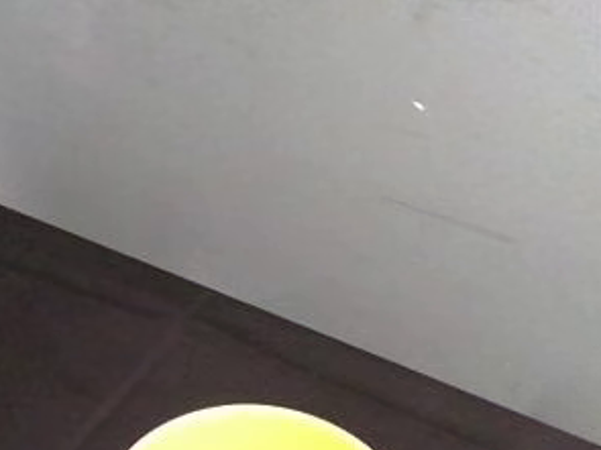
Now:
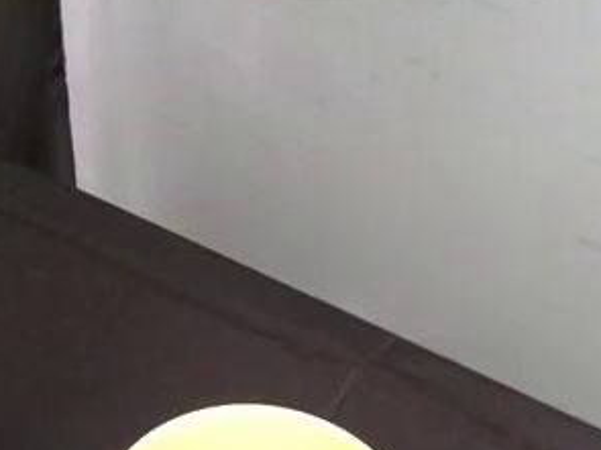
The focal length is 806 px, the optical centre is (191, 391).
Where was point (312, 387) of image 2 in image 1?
[139, 341]
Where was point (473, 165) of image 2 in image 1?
[290, 135]
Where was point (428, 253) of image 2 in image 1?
[260, 217]
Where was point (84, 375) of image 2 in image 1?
out of view
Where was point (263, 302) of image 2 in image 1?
[95, 268]
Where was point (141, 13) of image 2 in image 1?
out of view
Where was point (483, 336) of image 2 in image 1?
[315, 291]
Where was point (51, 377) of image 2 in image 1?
out of view
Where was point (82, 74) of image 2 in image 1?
out of view
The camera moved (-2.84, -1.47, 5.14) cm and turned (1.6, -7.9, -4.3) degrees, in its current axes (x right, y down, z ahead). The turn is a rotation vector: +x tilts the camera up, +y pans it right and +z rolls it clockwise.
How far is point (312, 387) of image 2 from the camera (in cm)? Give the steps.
Match in image 1: (139, 341)
Lens distortion: small
Without the rotation = (139, 341) rotated by (-1.6, 7.9, 4.3) degrees = (253, 364)
Disparity in x = 253 − 312 = -59 px
Pixels from centre = 253 − 191 = 62 px
Depth = (focal length × move right − pixels from centre × move ahead) / disparity = (806 × (-2.84) − 62 × 5.14) / (-59) = (-2289.04 − 318.68) / (-59) = -2607.72 / (-59) = 44.2 cm
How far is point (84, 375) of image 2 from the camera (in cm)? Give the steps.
Match in image 1: out of view, so can't triangulate
Depth ≈ 44.3 cm
